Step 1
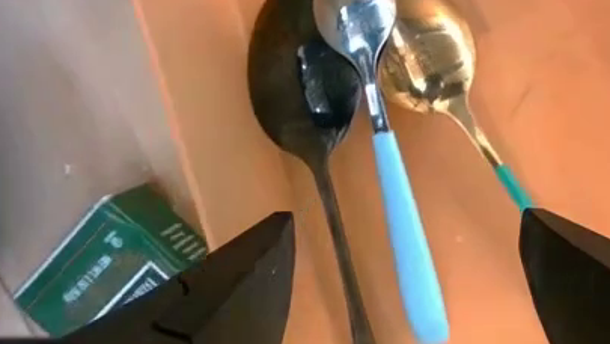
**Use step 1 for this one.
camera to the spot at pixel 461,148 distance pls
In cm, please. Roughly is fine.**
The camera is 19cm from the spot at pixel 461,148.

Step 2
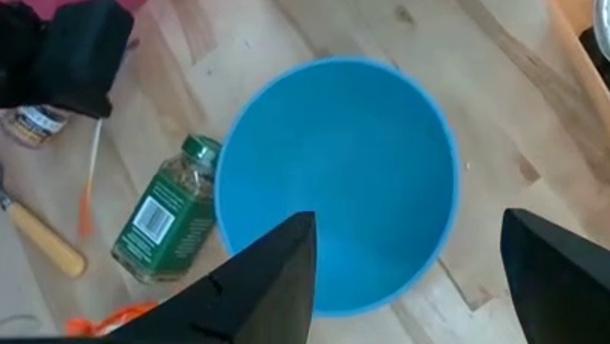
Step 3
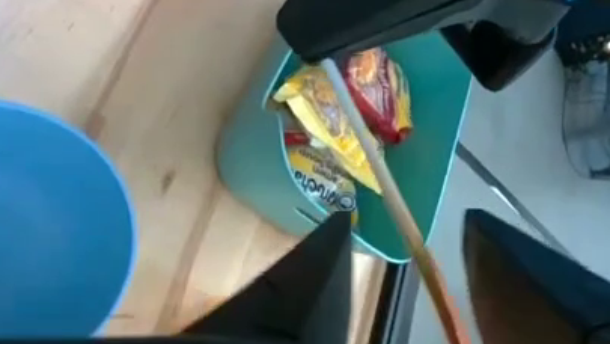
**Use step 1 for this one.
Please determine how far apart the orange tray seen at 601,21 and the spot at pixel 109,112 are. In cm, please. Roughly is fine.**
Best guess: 20cm.

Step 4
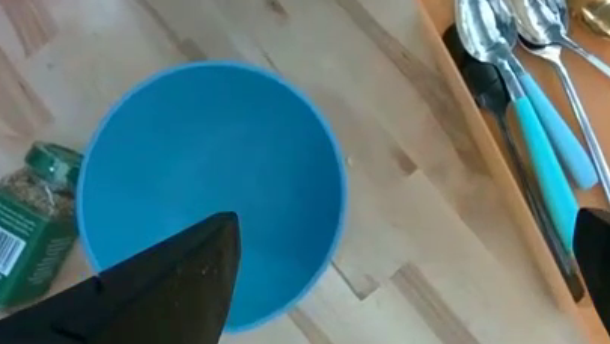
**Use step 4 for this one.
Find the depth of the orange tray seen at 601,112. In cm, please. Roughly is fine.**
The depth is 31cm.

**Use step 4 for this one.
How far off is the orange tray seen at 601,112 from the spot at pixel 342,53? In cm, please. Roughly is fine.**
I'd say 18cm.

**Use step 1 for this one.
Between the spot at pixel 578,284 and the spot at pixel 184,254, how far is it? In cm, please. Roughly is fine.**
Around 15cm, point to point.

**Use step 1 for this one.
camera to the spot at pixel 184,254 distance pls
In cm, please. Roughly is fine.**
It's about 20cm away.

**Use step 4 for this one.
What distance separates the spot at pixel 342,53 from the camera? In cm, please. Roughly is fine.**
It's 34cm away.

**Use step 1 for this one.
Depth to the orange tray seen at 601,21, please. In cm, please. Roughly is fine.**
Approximately 17cm.

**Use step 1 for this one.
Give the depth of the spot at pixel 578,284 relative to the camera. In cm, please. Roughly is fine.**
Estimated at 8cm.

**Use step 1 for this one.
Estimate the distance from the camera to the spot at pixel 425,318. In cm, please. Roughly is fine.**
It's 19cm away.

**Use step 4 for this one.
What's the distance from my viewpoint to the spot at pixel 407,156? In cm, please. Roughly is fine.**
Around 33cm.

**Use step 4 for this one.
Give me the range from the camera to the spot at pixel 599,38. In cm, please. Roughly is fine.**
Roughly 31cm.

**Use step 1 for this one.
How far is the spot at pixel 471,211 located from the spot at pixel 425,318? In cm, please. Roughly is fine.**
That's roughly 5cm.

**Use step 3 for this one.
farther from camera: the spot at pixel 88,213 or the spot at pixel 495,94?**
the spot at pixel 495,94

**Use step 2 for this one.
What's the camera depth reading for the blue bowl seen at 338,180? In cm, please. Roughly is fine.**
Close to 35cm.

